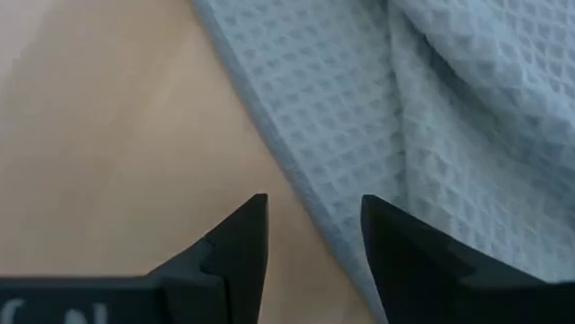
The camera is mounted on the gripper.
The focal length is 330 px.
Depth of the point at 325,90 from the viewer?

12.4 centimetres.

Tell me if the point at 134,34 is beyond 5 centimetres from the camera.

Yes.

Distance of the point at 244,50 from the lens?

12.1 centimetres.

